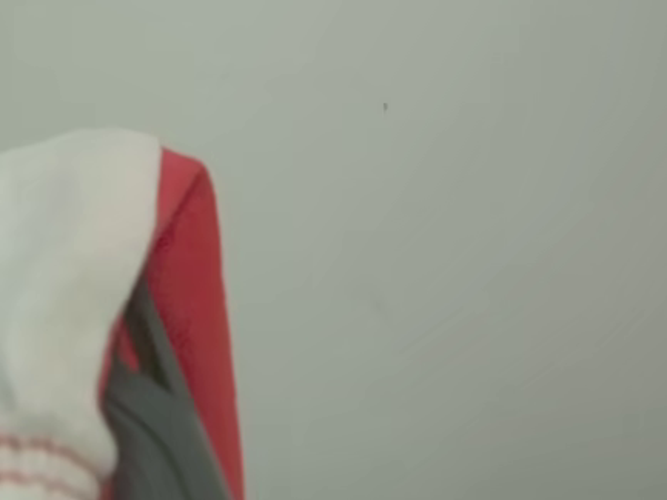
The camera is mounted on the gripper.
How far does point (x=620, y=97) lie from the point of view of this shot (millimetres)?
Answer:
Depth: 626 millimetres.
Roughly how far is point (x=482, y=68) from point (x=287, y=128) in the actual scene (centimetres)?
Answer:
Looks like 14.8 centimetres.
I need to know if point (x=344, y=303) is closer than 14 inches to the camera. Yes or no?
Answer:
No.
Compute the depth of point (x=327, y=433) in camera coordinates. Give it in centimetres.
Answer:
That's 69.2 centimetres.
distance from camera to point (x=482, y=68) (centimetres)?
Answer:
About 61.3 centimetres.
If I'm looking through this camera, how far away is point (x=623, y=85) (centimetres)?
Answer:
About 62.4 centimetres from the camera.
